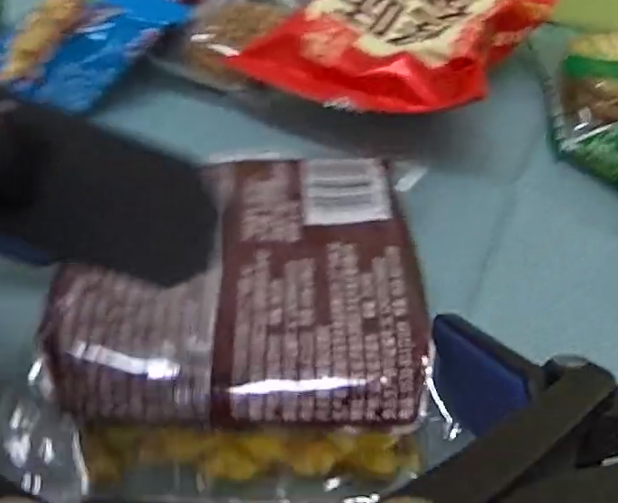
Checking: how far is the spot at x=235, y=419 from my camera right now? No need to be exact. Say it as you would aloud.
Twelve centimetres

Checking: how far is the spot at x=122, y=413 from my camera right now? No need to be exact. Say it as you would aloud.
Twelve centimetres

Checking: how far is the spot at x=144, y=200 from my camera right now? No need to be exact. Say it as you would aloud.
Nine centimetres

